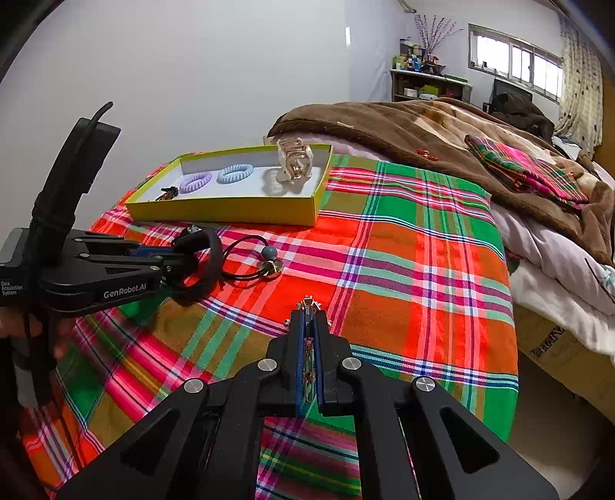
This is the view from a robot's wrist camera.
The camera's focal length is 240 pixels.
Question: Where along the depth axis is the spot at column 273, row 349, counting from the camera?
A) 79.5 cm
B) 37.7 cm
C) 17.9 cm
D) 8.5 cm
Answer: D

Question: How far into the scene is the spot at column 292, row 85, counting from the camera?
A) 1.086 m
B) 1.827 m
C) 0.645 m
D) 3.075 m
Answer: A

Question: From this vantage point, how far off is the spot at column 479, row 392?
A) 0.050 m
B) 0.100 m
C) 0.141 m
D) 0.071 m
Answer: B

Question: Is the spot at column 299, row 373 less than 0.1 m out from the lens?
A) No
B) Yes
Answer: B

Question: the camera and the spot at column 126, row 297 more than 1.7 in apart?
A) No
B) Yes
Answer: B

